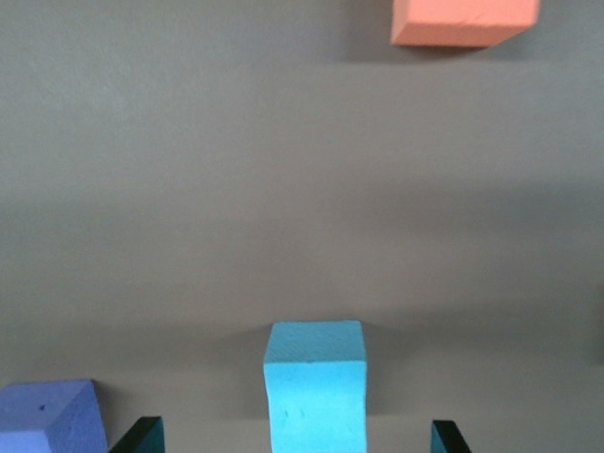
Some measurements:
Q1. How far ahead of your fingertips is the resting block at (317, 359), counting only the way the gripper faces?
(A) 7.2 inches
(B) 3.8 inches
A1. B

